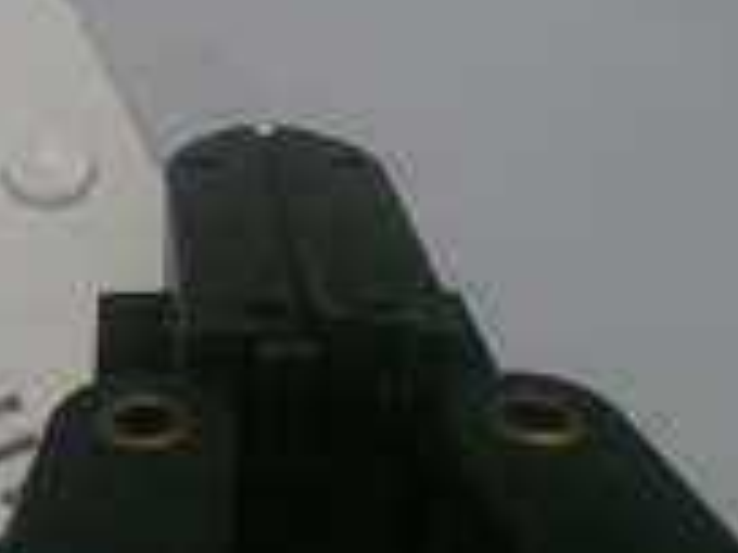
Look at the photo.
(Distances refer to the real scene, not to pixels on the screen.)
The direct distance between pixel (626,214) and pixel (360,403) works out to 7.0 inches.
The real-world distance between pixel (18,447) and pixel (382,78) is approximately 4.8 inches.
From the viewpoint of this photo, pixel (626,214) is 9.8 inches away.
